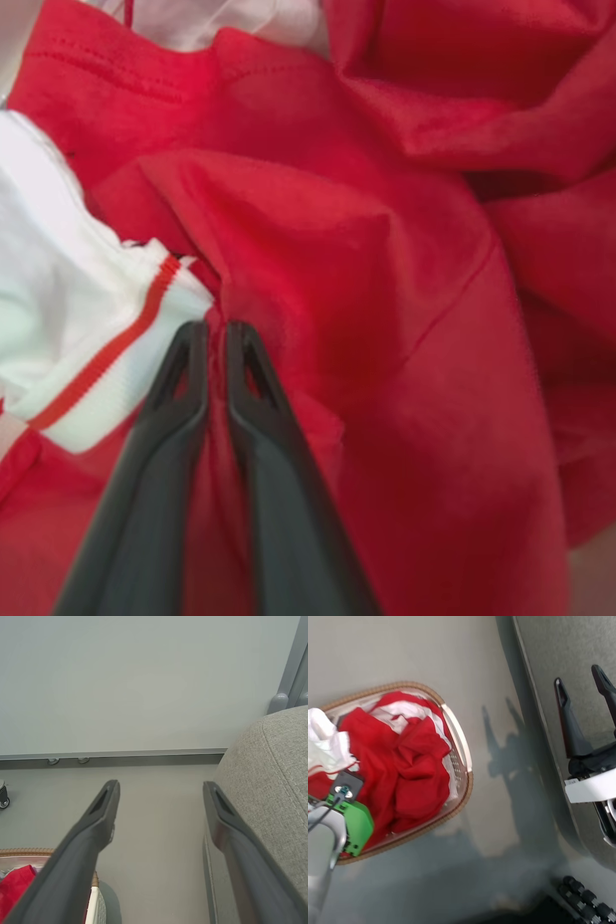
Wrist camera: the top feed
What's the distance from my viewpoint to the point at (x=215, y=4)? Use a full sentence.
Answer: The distance between the camera and the point at (x=215, y=4) comes out to 145mm.
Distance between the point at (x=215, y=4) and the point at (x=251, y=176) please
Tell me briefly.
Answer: Straight-line distance, the point at (x=215, y=4) to the point at (x=251, y=176): 71mm.
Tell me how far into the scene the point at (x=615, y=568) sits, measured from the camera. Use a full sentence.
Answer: Seen from the camera, the point at (x=615, y=568) lies at a depth of 148mm.
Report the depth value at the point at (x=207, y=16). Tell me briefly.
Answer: The point at (x=207, y=16) is at a depth of 145mm.
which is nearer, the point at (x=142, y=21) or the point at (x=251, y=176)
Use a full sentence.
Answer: Comparing the point at (x=142, y=21) and the point at (x=251, y=176), the smaller distance from the camera belongs to the point at (x=251, y=176).
